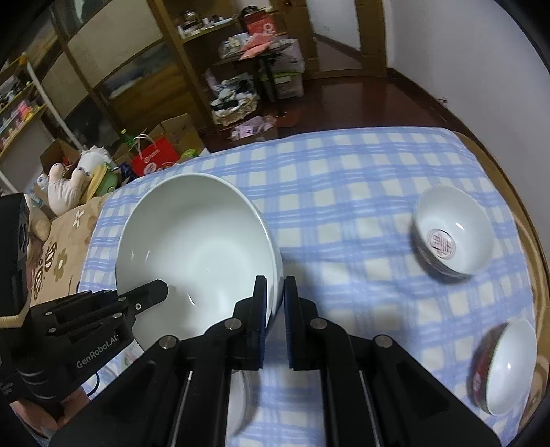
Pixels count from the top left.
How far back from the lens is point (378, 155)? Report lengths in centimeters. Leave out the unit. 29.5
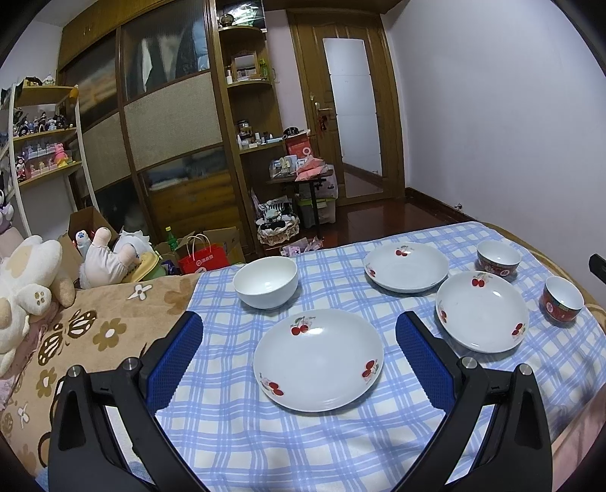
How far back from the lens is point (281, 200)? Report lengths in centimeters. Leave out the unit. 165.3
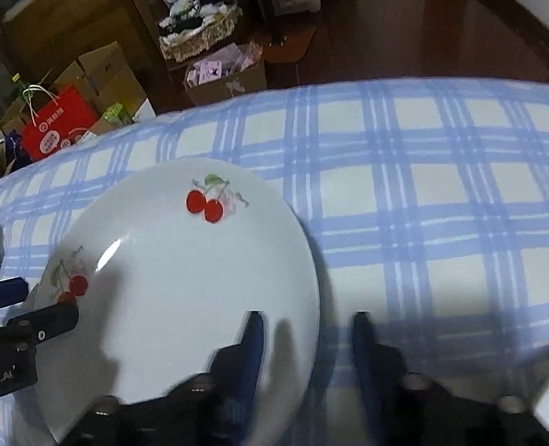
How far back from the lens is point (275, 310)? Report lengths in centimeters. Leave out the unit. 15.1
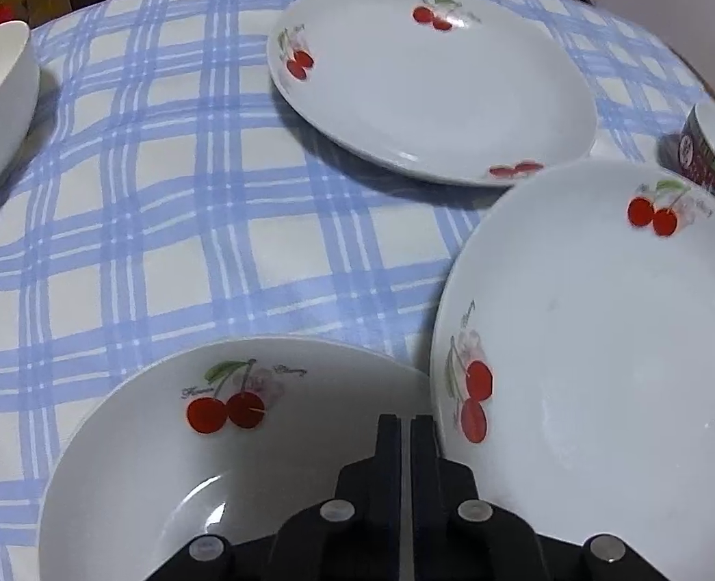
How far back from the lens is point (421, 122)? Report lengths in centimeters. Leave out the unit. 21.0
